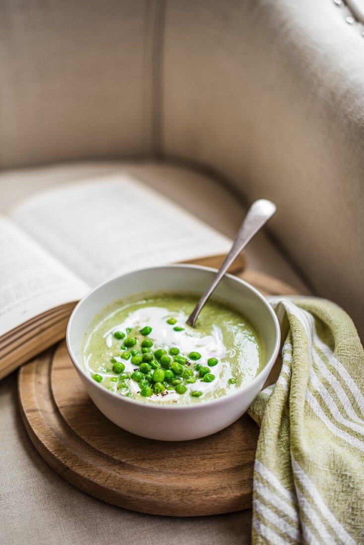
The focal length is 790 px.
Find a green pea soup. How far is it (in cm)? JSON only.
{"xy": [172, 349], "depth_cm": 60.5}
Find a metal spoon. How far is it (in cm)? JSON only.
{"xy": [237, 246], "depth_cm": 67.5}
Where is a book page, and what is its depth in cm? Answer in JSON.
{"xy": [115, 228], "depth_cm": 80.0}
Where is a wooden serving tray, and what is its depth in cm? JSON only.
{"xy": [130, 453], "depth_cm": 57.3}
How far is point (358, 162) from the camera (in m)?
0.665
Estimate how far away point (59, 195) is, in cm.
85.4
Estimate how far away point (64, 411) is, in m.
0.608
